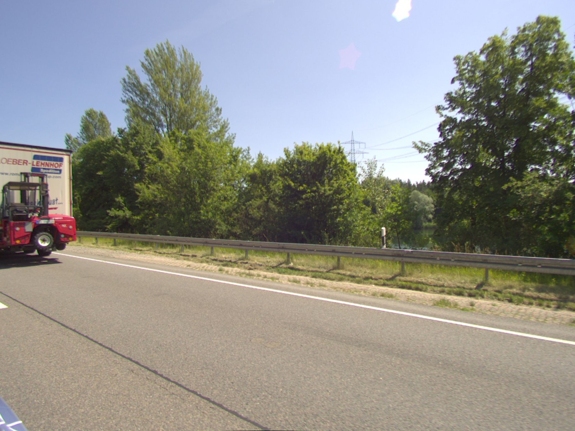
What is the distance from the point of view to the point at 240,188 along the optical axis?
26.8m

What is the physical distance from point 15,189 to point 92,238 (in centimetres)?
246

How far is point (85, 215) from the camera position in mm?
11794

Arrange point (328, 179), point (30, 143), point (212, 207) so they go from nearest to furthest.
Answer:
1. point (30, 143)
2. point (328, 179)
3. point (212, 207)

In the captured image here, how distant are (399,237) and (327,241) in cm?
320

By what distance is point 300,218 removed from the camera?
55.5 feet

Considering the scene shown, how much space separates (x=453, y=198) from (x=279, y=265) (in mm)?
8771

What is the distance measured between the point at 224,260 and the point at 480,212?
961cm

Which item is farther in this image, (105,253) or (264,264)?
(105,253)

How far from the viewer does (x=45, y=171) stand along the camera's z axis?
34.3ft

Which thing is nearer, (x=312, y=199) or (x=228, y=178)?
(x=312, y=199)

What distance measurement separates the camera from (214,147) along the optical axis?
839 inches

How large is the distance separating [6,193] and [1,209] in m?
0.49

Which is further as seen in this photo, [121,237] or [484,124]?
[121,237]

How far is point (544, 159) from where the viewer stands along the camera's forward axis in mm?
12832

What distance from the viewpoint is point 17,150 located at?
10333 mm

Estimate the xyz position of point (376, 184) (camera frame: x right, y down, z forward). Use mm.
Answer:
(3791, -1318, 15618)

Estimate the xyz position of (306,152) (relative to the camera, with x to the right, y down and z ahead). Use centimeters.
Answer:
(94, -305, 1806)

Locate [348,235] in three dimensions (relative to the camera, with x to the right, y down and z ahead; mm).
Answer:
(2664, 871, 15895)

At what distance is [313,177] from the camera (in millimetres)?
18122

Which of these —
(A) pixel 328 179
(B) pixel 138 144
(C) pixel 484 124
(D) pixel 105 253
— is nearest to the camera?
(C) pixel 484 124

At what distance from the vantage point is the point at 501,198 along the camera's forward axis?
13.8 m

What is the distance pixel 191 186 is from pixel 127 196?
43.7 ft
